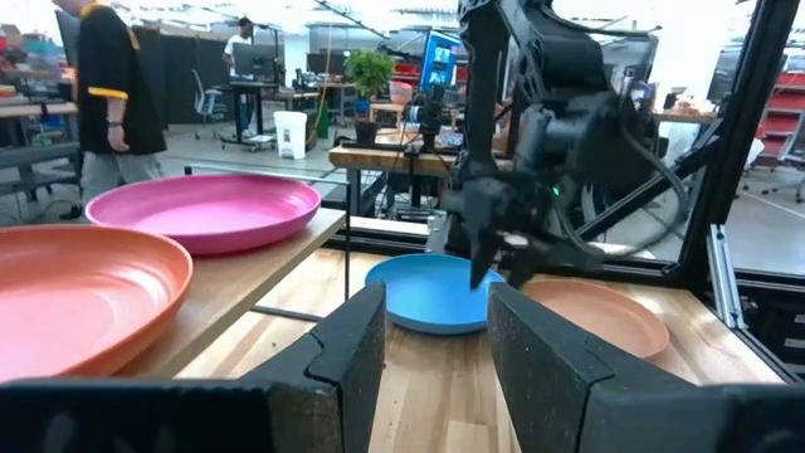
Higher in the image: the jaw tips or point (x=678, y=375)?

The jaw tips.

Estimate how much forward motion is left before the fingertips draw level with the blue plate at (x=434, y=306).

About 38.5 centimeters.

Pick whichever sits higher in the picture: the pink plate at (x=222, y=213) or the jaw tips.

The pink plate at (x=222, y=213).

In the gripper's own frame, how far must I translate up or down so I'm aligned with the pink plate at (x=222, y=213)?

Down by 6.4 centimeters.

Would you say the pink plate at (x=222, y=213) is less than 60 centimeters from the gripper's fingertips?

Yes.

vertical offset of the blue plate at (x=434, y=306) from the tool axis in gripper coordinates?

Down by 22.8 centimeters.

